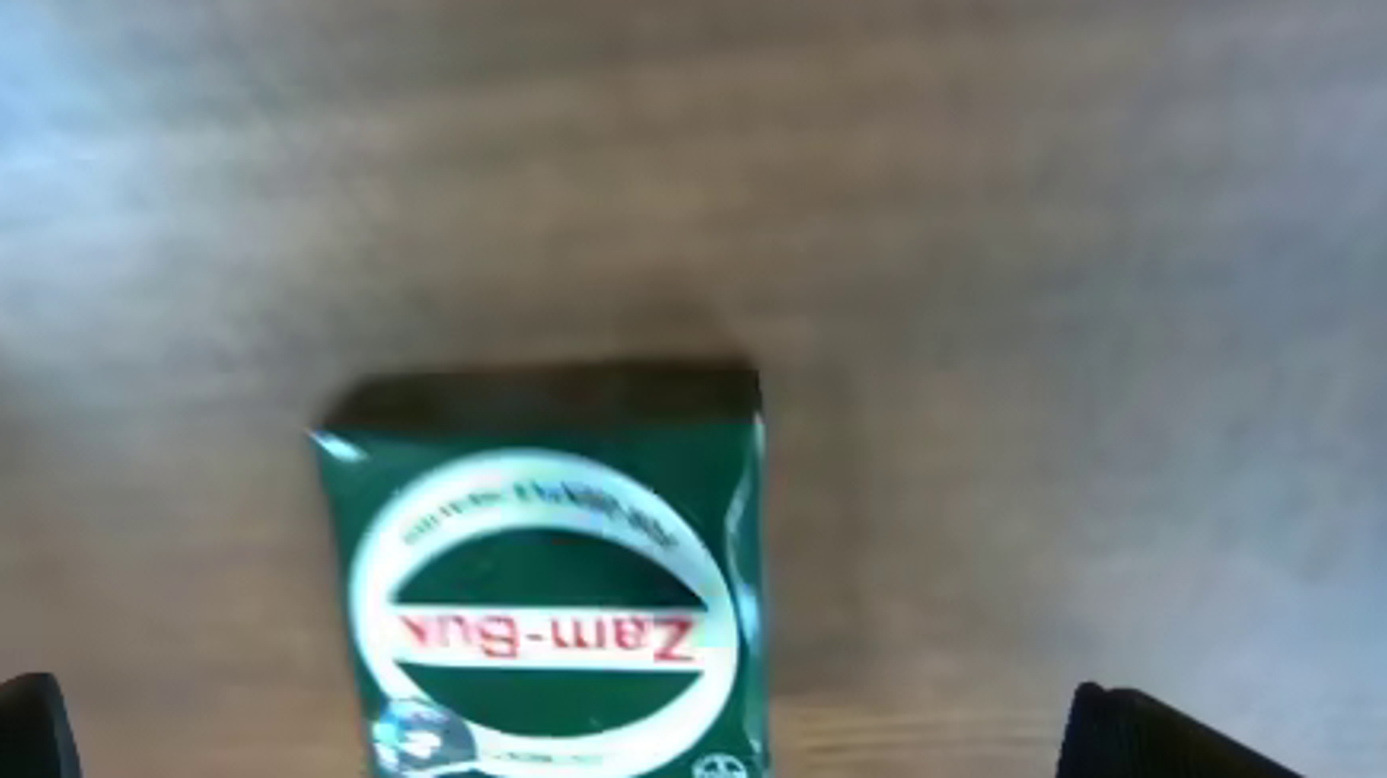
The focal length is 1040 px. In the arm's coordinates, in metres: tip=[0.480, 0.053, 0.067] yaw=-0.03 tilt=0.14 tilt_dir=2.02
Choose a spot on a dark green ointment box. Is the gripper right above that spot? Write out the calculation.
Dark green ointment box: at (543, 492)
Where the gripper would land: (619, 490)
Offset right in the image: about -0.011 m
Offset up in the image: about -0.001 m
Image right, in the arm's axes = (cos(yaw), sin(yaw)) = (cos(-0.03), sin(-0.03)) = (1.000, -0.030)
Image up, in the arm's axes = (-sin(yaw), cos(yaw)) = (0.030, 1.000)
Move = offset right * image right + offset up * image up = -0.011 * (1.000, -0.030) + (-0.001) * (0.030, 1.000) = (-0.011, -0.001) m
Goal = tip + move = (0.480, 0.053) + (-0.011, -0.001) = (0.469, 0.052) m
Distance to move = sqrt((-0.011)^2 + (-0.001)^2) = 0.011 m
Lined up (within 0.02 m)? 0.011 < 0.02, so yes
